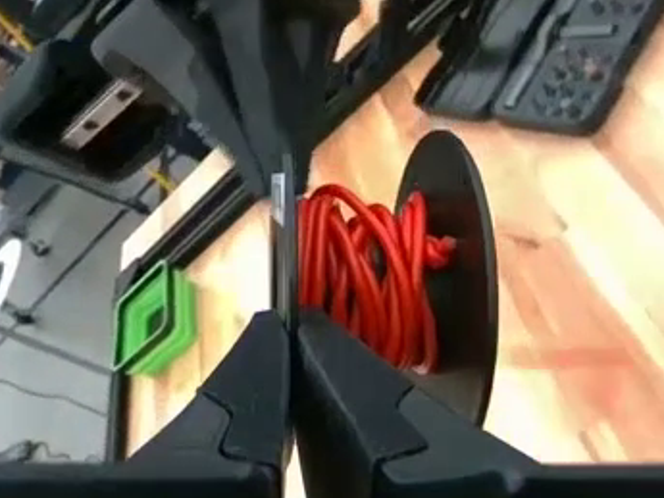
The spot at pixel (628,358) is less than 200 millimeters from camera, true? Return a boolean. false
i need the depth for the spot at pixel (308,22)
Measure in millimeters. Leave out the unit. 193
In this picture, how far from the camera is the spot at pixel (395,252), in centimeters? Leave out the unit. 12.6
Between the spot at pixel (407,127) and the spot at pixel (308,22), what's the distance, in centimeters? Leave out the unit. 45.7
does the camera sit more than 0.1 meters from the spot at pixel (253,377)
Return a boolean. false
